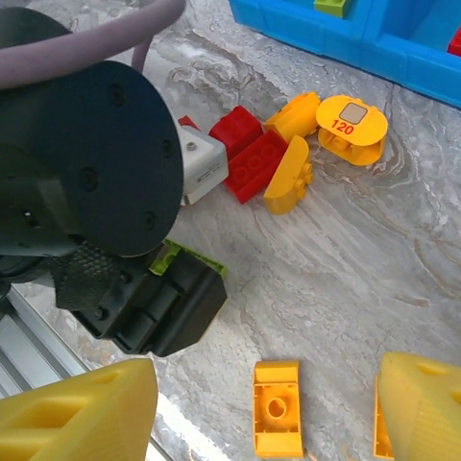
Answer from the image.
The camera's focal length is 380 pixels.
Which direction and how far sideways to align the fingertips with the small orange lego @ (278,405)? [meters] right 0.010 meters
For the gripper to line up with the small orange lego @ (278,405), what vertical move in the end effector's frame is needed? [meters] down 0.144 meters
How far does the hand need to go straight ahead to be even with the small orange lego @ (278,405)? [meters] 0.110 meters
